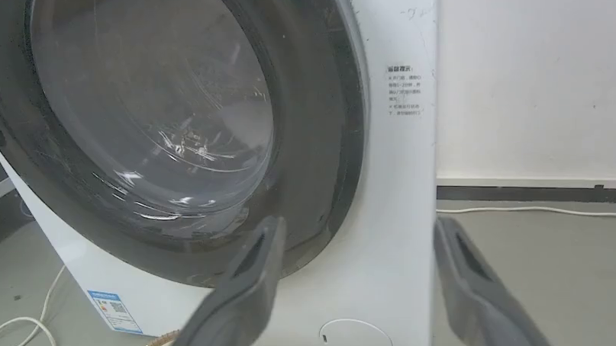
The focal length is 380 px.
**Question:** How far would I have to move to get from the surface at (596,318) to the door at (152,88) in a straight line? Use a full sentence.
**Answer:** The direct distance between the surface at (596,318) and the door at (152,88) works out to 79.2 centimeters.

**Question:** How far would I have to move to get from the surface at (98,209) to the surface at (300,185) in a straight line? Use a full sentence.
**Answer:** The direct distance between the surface at (98,209) and the surface at (300,185) works out to 30.6 centimeters.

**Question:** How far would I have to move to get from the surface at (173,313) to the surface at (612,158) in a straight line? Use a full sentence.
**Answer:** The direct distance between the surface at (173,313) and the surface at (612,158) works out to 98.6 centimeters.

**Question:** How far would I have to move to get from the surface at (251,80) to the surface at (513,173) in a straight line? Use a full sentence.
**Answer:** The direct distance between the surface at (251,80) and the surface at (513,173) works out to 74.1 centimeters.

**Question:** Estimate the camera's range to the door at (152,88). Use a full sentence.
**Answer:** The z-distance from the camera to the door at (152,88) is 47.9 centimeters.

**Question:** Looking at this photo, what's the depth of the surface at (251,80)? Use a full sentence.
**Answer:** Relative to the camera, the surface at (251,80) sits at a depth of 42.8 centimeters.

